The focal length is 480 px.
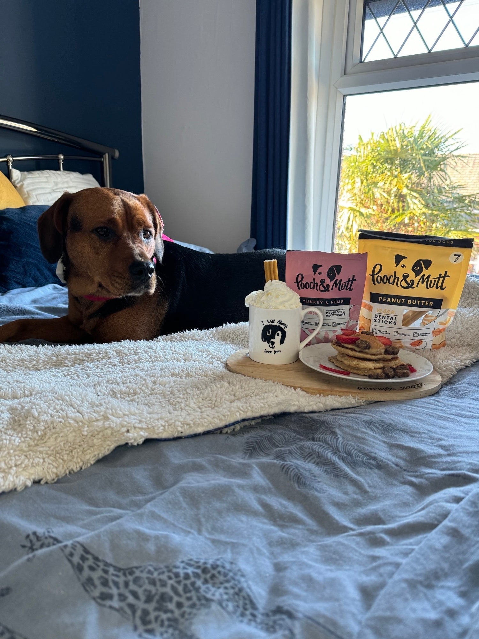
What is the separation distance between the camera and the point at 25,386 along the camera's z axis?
84 centimetres

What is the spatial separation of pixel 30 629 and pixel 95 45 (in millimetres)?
3543

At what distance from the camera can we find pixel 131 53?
350 cm

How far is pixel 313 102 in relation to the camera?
2824 mm

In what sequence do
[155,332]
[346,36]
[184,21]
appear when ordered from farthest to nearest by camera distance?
[184,21]
[346,36]
[155,332]

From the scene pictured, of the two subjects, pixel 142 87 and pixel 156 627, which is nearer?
pixel 156 627

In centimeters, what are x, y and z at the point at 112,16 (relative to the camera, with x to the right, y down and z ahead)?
(-88, -209, 328)

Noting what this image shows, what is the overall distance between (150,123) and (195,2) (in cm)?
86

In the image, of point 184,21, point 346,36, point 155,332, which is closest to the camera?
point 155,332

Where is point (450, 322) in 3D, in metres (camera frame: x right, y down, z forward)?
(0.49, 0.01, 1.10)

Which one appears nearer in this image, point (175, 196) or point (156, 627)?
point (156, 627)

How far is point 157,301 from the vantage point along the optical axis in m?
1.54

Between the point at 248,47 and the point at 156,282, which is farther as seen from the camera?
the point at 248,47

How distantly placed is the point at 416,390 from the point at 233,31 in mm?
3027

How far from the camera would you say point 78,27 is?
303 cm

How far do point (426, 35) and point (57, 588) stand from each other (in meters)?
3.06

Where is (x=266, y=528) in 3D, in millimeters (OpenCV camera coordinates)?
(30, 234, 534)

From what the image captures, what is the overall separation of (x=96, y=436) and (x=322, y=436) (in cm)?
34

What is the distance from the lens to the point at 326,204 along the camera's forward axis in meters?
3.11

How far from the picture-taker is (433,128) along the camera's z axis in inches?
107

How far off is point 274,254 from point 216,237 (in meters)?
1.70

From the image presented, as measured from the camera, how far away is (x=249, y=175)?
327 cm

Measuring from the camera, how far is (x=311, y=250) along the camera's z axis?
301cm
